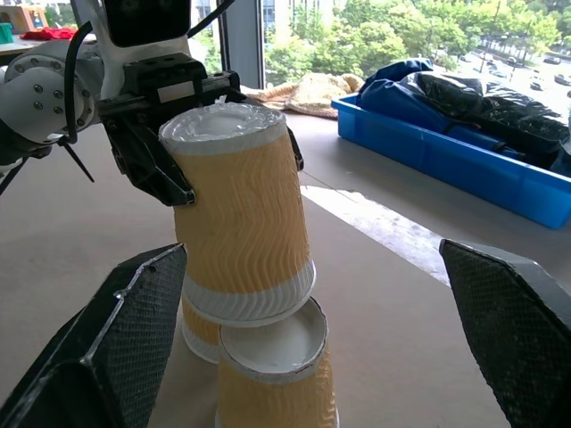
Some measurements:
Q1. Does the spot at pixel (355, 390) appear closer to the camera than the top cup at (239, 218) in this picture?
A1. no

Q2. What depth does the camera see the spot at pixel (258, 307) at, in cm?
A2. Approximately 16.1 cm.

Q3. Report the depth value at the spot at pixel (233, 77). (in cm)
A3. 20.5 cm, roughly.

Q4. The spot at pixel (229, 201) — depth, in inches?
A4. 5.9 in from the camera.

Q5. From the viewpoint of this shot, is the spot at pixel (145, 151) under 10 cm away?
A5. no

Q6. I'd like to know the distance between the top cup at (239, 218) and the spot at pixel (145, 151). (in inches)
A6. The distance is about 2.1 in.

